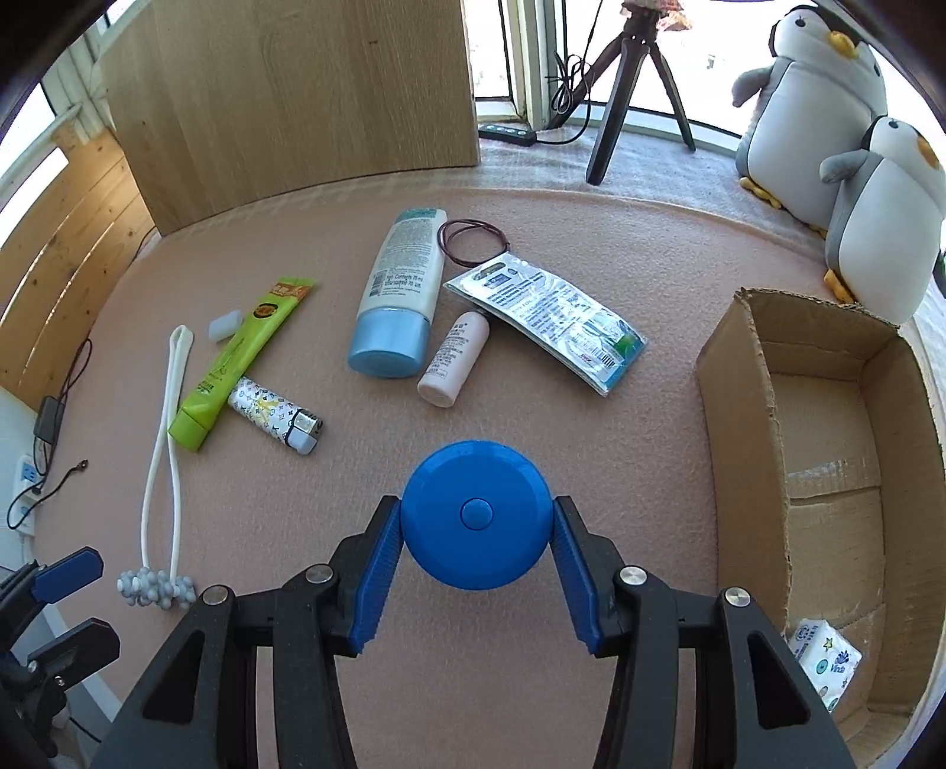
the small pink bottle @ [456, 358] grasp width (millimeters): 20
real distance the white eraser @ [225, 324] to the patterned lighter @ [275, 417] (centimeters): 12
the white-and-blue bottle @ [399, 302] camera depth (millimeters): 192
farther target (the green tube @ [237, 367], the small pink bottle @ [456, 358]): green tube
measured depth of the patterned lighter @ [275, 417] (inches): 8
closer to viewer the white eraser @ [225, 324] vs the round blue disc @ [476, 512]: round blue disc
